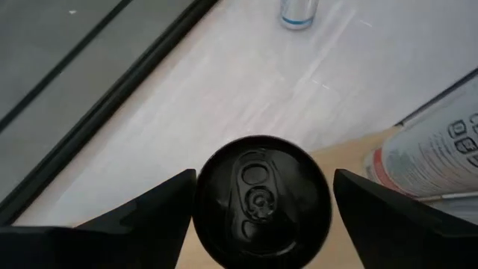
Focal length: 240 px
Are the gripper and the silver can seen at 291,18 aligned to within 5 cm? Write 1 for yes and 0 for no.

0

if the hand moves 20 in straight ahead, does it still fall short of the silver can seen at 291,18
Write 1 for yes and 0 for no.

0

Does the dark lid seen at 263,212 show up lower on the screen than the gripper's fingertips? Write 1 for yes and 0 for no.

1

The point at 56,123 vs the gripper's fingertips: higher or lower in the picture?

higher

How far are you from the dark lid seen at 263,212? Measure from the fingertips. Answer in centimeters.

2.0 cm

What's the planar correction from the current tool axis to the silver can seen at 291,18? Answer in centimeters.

right 6.0 cm; up 9.6 cm

